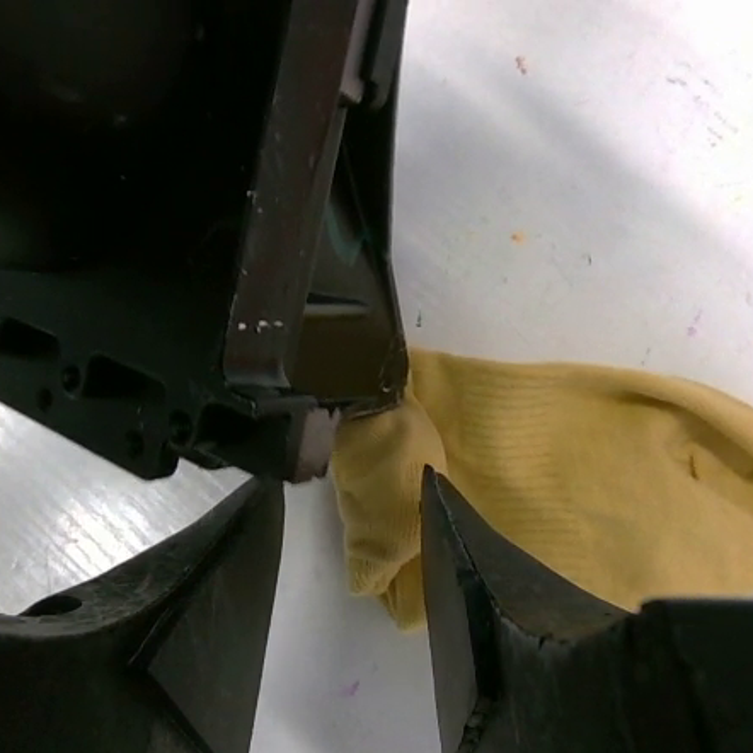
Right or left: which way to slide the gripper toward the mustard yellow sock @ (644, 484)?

I'm going with right.

